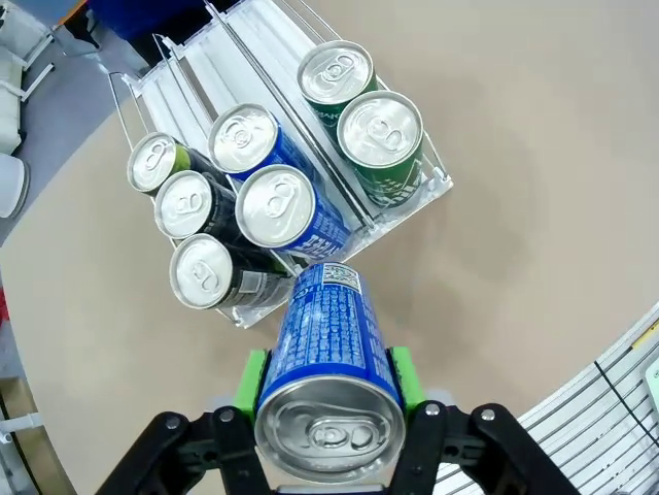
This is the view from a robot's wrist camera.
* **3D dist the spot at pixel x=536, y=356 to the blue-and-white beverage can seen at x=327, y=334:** 0.265 meters
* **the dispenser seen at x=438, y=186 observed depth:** 0.335 meters
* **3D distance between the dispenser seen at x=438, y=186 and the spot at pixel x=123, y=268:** 0.380 meters
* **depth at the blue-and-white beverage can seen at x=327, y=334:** 0.138 meters
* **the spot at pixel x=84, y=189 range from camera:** 0.454 meters
